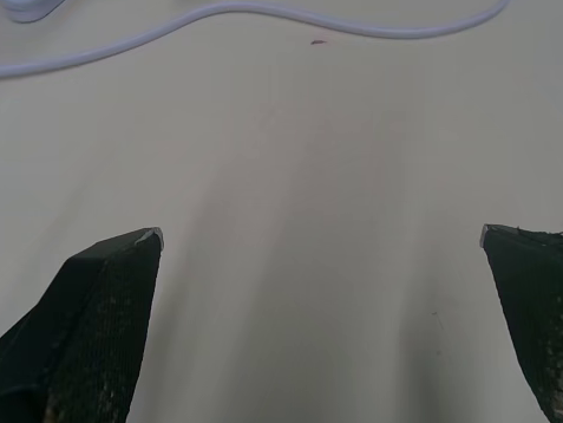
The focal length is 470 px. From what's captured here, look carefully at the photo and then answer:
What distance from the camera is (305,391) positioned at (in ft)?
0.45

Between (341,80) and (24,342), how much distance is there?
0.17 m

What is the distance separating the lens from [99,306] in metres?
0.07

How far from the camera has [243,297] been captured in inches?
6.05

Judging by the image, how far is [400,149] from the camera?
17.9cm

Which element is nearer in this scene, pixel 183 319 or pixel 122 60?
pixel 183 319

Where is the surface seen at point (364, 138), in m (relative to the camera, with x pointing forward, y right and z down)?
(0.183, 0.033, -0.029)

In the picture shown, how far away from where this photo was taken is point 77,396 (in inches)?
2.54

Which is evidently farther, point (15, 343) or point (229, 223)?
point (229, 223)

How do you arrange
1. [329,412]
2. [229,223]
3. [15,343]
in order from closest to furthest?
1. [15,343]
2. [329,412]
3. [229,223]

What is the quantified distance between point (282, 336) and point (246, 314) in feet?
0.04

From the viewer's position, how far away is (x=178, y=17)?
22.5cm

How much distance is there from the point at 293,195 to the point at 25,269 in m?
0.10

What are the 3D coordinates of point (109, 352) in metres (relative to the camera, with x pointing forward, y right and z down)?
(0.075, -0.028, 0.023)

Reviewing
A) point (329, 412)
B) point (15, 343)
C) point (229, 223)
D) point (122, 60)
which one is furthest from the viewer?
point (122, 60)

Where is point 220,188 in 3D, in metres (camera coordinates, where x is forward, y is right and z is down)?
(0.176, -0.023, -0.009)

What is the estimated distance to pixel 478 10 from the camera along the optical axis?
21.5 centimetres

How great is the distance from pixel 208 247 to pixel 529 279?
4.18 inches

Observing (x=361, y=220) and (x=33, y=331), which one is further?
(x=361, y=220)

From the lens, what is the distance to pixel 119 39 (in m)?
0.22

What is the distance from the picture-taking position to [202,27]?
224mm

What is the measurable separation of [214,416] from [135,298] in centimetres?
6.4

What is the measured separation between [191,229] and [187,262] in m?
0.01
